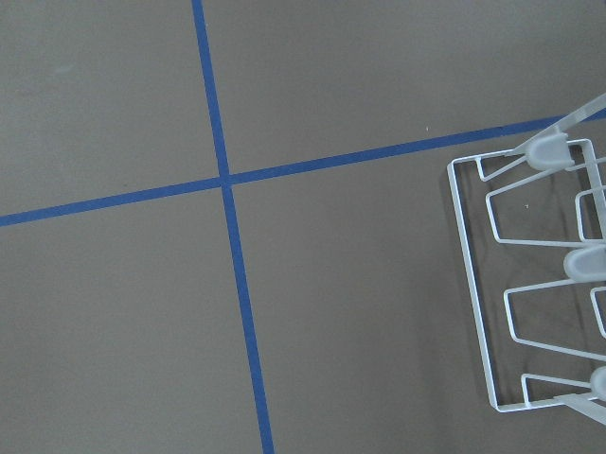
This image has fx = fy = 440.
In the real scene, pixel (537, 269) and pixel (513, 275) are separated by 2.3 cm, point to point.
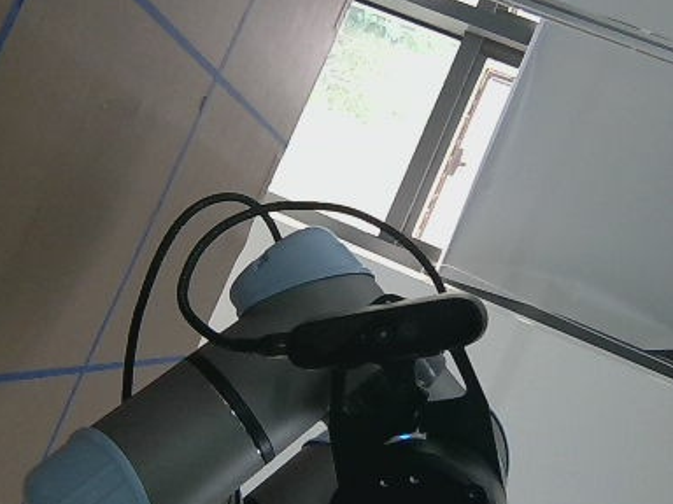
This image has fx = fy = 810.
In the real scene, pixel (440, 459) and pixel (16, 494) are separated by 79.8 cm, point to point.
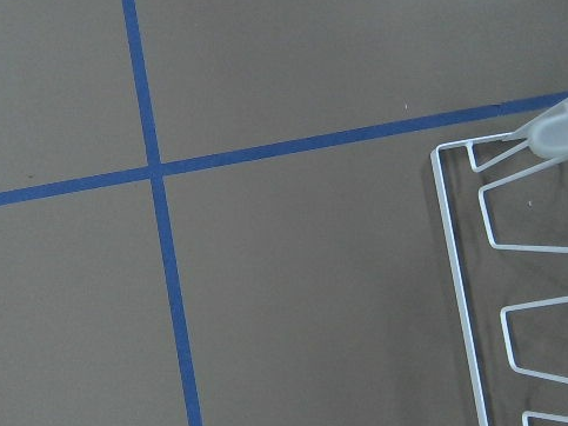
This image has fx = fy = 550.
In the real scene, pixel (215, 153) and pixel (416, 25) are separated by 18.8 cm, point to point.
